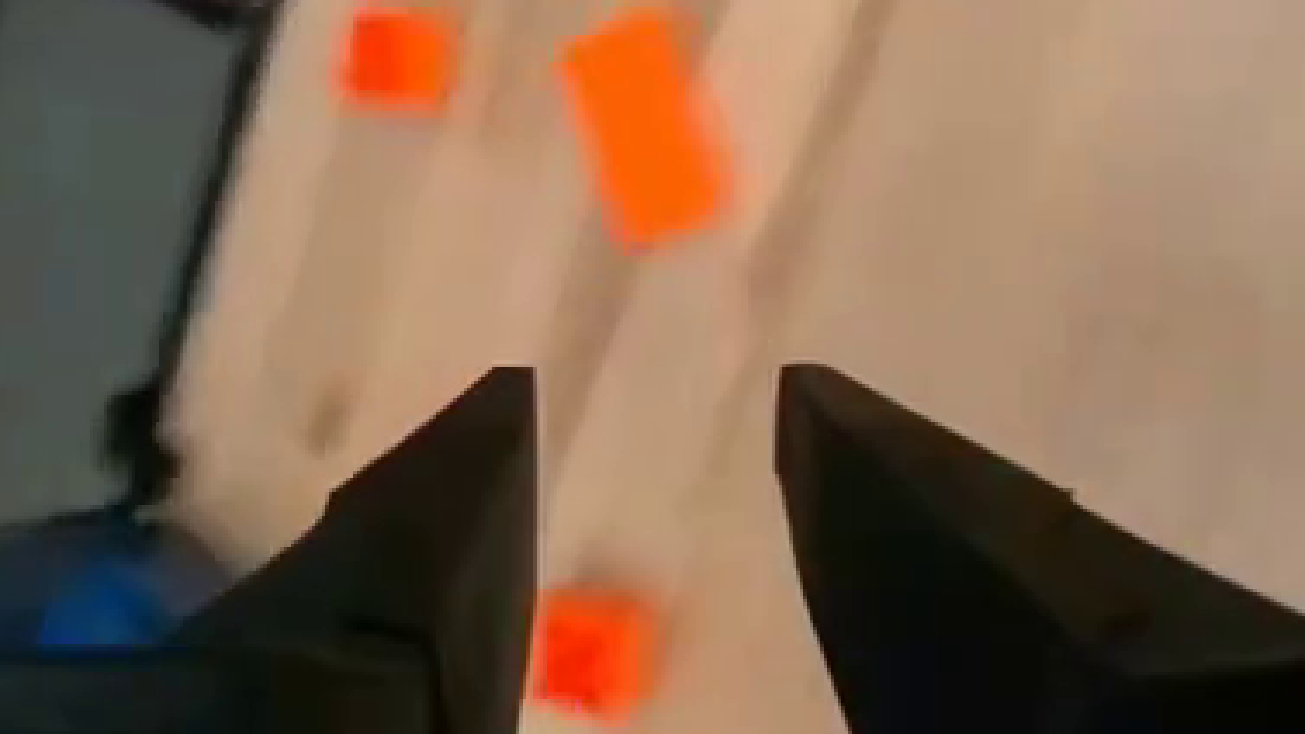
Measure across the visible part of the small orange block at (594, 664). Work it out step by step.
True span ≈ 3.7 cm
Edges: (590, 714), (600, 590)
Apparent span = √((600 - 590)² + (714 - 590)²) = 124 px
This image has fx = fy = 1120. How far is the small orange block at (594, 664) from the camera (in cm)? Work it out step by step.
Depth = focal length × true span / apparent span = 1120 × 3.7 / 124 = 33.4 cm
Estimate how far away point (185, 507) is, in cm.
46.1
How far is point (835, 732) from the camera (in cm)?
31.2
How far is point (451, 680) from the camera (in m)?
0.07
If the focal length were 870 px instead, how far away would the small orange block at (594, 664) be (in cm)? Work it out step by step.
Depth = focal length × true span / apparent span = 870 × 3.7 / 124 = 26.0 cm
